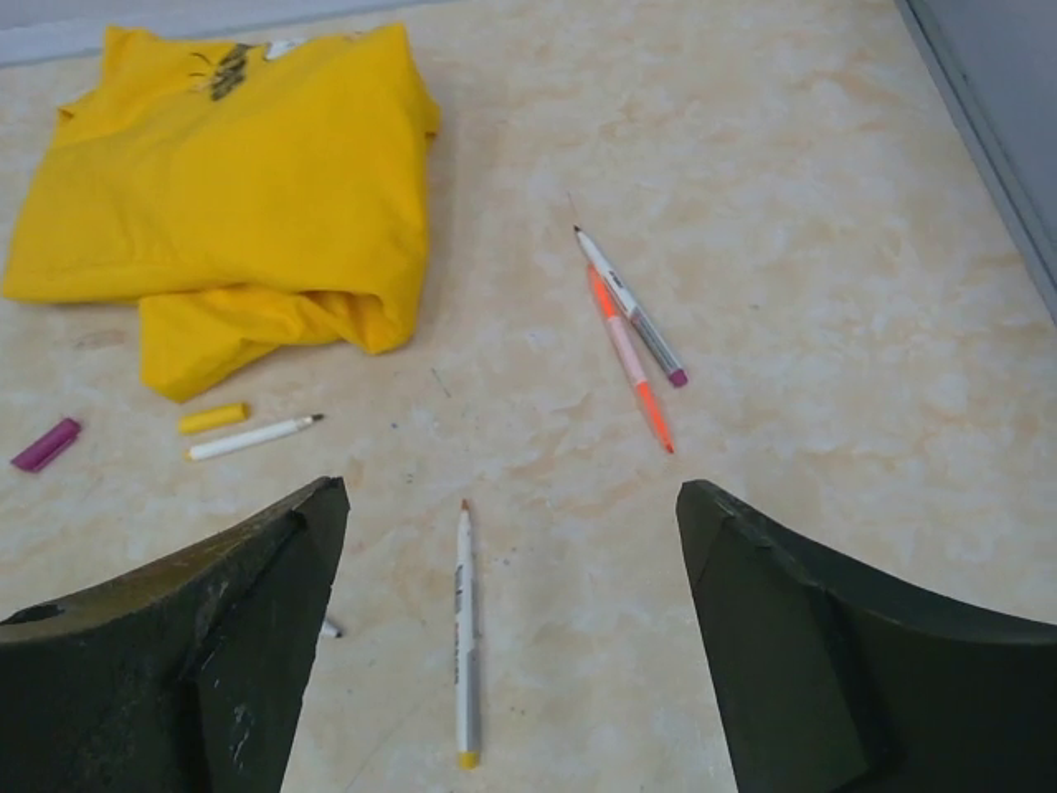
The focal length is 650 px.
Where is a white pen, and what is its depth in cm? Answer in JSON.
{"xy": [276, 430], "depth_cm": 39.8}
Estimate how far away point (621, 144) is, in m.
0.471
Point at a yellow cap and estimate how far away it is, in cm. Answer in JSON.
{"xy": [228, 413], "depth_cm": 40.1}
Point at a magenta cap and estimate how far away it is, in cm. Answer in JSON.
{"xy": [35, 458], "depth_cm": 40.2}
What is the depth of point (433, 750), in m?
0.322
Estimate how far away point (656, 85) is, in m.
0.492
